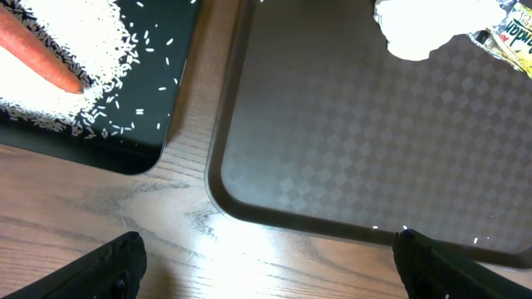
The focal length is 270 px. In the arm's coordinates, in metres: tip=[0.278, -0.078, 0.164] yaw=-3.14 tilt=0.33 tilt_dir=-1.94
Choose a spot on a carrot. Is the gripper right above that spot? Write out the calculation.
Carrot: at (19, 41)
Spot straight below the gripper: (245, 157)
Offset right in the picture: about -0.178 m
Offset up in the picture: about 0.097 m
Picture right, in the arm's axes = (cos(yaw), sin(yaw)) = (cos(-3.14), sin(-3.14)) = (-1.000, -0.002)
Picture up, in the arm's axes = (-sin(yaw), cos(yaw)) = (0.002, -1.000)
Move = offset right * picture right + offset up * picture up = -0.178 * (-1.000, -0.002) + 0.097 * (0.002, -1.000) = (0.178, -0.097) m
Target = tip + move = (0.278, -0.078) + (0.178, -0.097) = (0.456, -0.175) m
Length of the move = sqrt(0.178^2 + (-0.097)^2) = 0.203 m
Lined up (within 0.02 m)? 0.203 >= 0.02, so no
